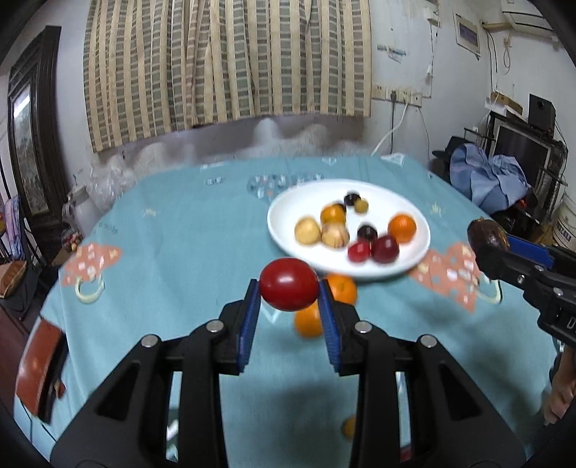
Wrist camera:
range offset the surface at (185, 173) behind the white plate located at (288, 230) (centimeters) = 25
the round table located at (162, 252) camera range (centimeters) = 31
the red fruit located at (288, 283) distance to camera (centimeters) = 11
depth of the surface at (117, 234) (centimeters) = 35
